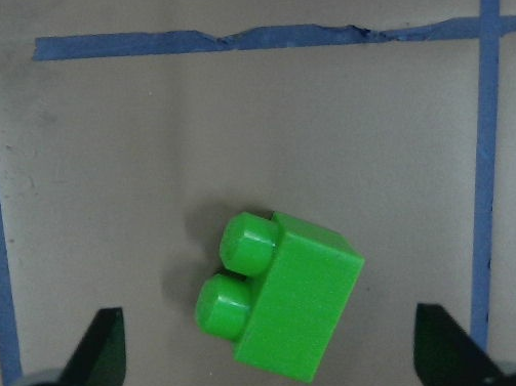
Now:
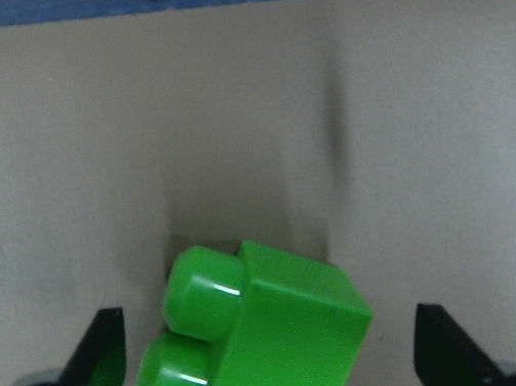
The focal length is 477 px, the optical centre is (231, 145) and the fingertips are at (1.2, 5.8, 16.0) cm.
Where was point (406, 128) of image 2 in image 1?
[392, 138]
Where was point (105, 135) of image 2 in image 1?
[183, 133]
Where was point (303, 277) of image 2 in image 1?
[319, 237]
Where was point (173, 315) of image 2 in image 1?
[228, 257]
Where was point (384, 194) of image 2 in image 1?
[374, 183]
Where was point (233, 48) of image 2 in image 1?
[275, 78]
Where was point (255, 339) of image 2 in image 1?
[285, 276]
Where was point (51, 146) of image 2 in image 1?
[146, 140]
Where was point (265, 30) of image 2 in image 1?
[298, 66]
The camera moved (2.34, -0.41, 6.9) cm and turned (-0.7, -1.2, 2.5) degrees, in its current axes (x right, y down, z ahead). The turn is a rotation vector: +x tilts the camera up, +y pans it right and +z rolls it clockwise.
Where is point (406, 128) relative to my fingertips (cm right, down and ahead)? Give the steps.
Same point in image 1: (392, 138)
Lens distortion: small
Corrected for the turn = (392, 138) rotated by (0.7, 1.2, -2.5) degrees = (403, 125)
Shift in x = 403 - 406 = -3 px, too small to triangulate
Depth by eye ~ 16.2 cm
Right of the camera = (x - centre x) * depth / focal length = (406 - 231) * 16.2 / 477 = 5.9 cm
Down from the camera = (y - centre y) * depth / focal length = (128 - 145) * 16.2 / 477 = -0.6 cm
Offset = (right, down, depth) - fingertips = (5.9, -0.6, 16.2) - (1.2, 5.8, 16.0) = (4.7, -6.4, 0.2) cm
Between the fingers? no
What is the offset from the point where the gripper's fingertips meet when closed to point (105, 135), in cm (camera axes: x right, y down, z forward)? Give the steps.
Same point in image 1: (183, 133)
Lens distortion: small
Corrected for the turn = (183, 133) rotated by (0.7, 1.2, -2.5) degrees = (192, 129)
Shift in x = 192 - 105 = 87 px
Pixels from centre = 192 - 231 = -39 px
Depth = (focal length * move right - pixels from centre * move ahead) / shift = (477 * 2.34 - (-39) * 6.9) / 87 = (1116.18 - (-269.1)) / 87 = 1385.28 / 87 = 15.9 cm
Right of the camera = (x - centre x) * depth / focal length = (105 - 231) * 15.9 / 477 = -4.2 cm
Down from the camera = (y - centre y) * depth / focal length = (135 - 145) * 15.9 / 477 = -0.3 cm
Offset = (right, down, depth) - fingertips = (-4.2, -0.3, 15.9) - (1.2, 5.8, 16.0) = (-5.4, -6.1, -0.1) cm
Between the fingers? no
